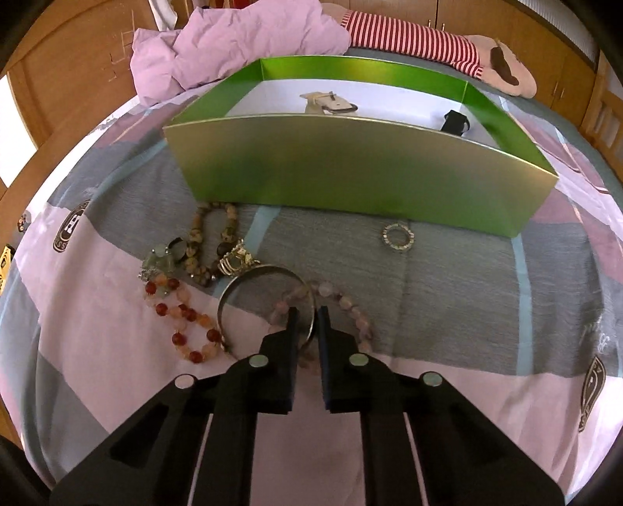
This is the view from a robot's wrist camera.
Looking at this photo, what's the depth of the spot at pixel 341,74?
23.3 cm
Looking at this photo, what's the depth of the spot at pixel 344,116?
10.4 cm
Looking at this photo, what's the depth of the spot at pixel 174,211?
18.0 cm
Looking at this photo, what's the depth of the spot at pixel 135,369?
11.0 cm
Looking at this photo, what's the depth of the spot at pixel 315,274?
14.3 cm
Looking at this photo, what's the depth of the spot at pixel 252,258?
14.9 cm
